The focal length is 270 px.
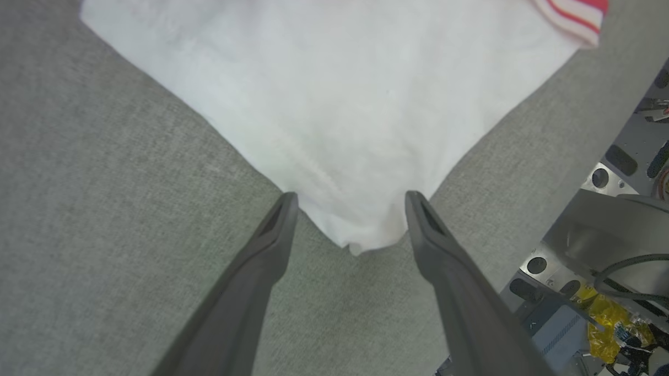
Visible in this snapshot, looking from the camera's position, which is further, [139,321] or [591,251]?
[591,251]

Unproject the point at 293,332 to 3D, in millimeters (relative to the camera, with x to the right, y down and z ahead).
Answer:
(-20, 70, 130)

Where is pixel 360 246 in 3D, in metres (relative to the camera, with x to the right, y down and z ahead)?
(0.012, 0.026, 0.121)

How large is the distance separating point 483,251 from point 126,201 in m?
0.161

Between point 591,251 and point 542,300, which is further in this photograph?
point 542,300

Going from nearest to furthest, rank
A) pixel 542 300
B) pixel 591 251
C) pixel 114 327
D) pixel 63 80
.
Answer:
1. pixel 63 80
2. pixel 114 327
3. pixel 591 251
4. pixel 542 300

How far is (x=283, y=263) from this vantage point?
8.7 cm

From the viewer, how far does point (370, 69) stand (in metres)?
0.100

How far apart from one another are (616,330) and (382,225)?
48.0 centimetres

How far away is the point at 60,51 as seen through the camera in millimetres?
91

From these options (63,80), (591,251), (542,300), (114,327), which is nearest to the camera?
(63,80)

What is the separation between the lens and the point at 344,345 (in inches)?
5.41

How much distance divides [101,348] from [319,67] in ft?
0.514

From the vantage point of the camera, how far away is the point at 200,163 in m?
0.104

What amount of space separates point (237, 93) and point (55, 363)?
0.500 feet

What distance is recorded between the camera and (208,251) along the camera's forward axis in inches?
4.46

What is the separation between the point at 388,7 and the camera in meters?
0.096

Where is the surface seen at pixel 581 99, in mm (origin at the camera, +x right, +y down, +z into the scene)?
(116, -42, 118)

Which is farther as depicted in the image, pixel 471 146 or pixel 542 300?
pixel 542 300

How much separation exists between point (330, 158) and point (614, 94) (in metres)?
0.142

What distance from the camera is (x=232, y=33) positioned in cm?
9.4

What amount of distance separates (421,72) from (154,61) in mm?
98

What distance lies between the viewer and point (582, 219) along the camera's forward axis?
318mm
